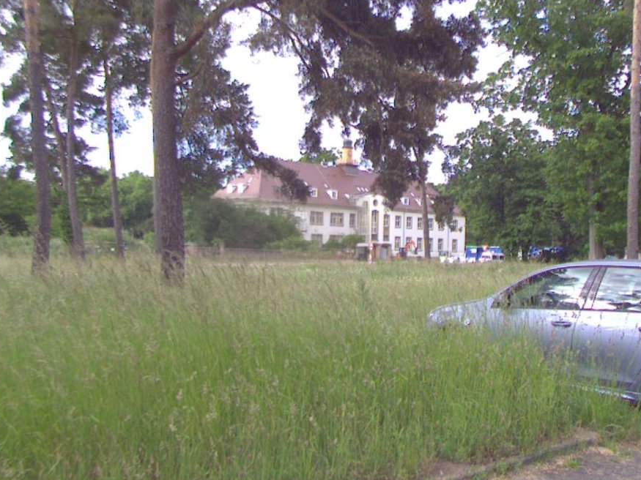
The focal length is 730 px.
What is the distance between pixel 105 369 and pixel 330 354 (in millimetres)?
1469

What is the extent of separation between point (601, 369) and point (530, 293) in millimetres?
940

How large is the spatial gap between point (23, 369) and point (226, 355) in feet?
4.49

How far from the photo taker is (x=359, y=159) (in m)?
12.6

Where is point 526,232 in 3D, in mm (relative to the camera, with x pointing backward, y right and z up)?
(-78964, 22728, 820)

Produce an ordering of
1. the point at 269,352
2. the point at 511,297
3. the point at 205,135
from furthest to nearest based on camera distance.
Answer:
the point at 205,135 > the point at 511,297 > the point at 269,352

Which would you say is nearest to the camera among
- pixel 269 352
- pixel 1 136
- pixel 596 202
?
pixel 269 352

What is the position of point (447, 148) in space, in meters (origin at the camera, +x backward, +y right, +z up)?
(-64.91, 11.39, 7.92)

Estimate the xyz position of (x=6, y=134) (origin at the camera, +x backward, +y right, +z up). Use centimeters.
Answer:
(-5119, -2145, 694)

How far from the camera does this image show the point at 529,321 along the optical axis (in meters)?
6.20

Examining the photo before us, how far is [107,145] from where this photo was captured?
1855 inches

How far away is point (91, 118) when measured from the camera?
5071cm

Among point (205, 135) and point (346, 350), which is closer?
point (346, 350)

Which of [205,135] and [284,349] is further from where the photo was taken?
[205,135]

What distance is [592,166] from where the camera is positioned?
173 ft

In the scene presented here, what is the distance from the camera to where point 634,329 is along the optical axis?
21.1 ft

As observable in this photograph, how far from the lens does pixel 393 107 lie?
11.9 metres

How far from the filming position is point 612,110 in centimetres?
5677

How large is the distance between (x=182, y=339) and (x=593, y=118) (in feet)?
182

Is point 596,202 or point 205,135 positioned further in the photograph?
point 596,202

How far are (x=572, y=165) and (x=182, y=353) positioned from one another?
55.0m

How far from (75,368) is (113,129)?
1801 inches

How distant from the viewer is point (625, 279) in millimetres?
6908
